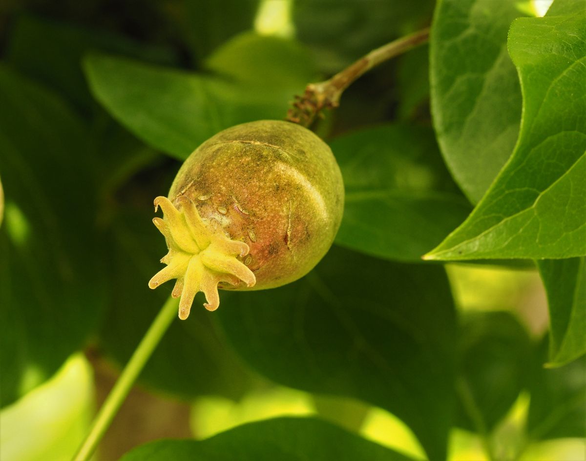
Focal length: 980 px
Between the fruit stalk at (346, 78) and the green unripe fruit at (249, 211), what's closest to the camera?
The green unripe fruit.

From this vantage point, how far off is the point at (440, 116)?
13.1 cm.

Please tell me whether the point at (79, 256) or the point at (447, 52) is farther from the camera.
The point at (79, 256).

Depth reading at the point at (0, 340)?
16.9 cm.

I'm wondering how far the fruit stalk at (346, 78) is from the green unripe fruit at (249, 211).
3.6 cm.

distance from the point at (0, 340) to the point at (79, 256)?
2.6 cm.

